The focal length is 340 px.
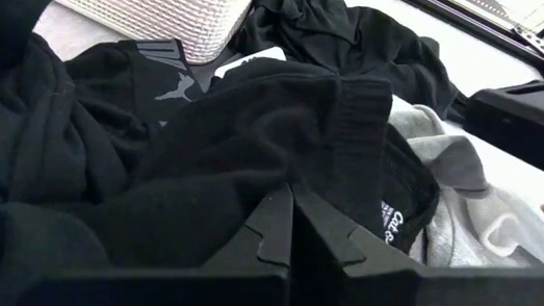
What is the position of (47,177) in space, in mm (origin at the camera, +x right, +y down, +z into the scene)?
(-65, 7, 94)

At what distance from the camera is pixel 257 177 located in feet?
0.335

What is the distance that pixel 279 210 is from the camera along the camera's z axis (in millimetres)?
83

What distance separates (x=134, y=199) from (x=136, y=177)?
19 millimetres

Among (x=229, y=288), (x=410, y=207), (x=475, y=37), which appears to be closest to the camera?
(x=229, y=288)

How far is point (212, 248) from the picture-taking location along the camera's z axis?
0.094 meters

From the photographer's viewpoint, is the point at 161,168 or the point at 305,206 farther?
the point at 161,168

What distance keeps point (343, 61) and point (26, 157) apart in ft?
0.804

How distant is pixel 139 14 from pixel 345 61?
16.6cm

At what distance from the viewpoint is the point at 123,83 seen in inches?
6.22

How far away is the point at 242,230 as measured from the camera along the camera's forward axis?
7.2 centimetres

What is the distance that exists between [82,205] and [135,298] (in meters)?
0.078

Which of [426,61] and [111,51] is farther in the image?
[426,61]

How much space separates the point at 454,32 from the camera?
0.522 m

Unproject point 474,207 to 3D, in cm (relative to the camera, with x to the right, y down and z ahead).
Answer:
(10.5, 2.8, 18.1)

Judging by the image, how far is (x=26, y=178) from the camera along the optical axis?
0.089 m

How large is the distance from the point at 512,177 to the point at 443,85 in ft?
0.374

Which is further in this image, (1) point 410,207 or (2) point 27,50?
(1) point 410,207

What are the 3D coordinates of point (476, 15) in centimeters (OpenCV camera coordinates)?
(35.2, -23.8, 59.1)

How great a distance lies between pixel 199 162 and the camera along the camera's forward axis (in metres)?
0.114

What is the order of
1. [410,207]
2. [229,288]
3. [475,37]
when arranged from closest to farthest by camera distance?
[229,288], [410,207], [475,37]

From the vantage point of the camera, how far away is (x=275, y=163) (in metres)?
0.108

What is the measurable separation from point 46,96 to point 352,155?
10.7 centimetres
